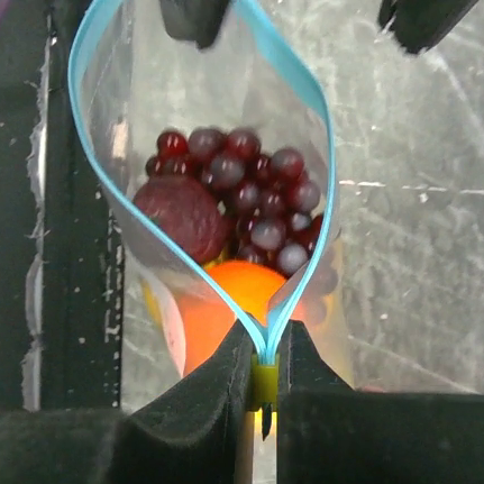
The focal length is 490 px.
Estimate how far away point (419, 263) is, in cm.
43.8
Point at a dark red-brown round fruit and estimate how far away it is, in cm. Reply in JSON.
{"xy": [173, 199], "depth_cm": 24.8}
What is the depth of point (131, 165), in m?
0.397
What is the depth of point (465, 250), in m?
0.444
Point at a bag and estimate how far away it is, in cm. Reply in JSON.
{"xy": [153, 84], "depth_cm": 39.7}
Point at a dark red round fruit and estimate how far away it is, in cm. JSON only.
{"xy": [243, 143], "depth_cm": 27.4}
